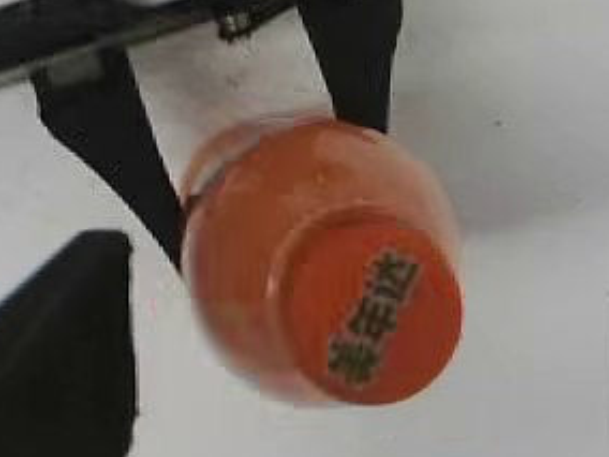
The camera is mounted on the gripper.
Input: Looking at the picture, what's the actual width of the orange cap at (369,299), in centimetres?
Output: 3.0 centimetres.
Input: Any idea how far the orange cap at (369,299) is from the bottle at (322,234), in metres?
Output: 0.015 metres.
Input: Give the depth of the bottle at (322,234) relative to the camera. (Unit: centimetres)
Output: 17.8 centimetres.
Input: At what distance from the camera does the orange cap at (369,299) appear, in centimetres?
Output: 16.9 centimetres.
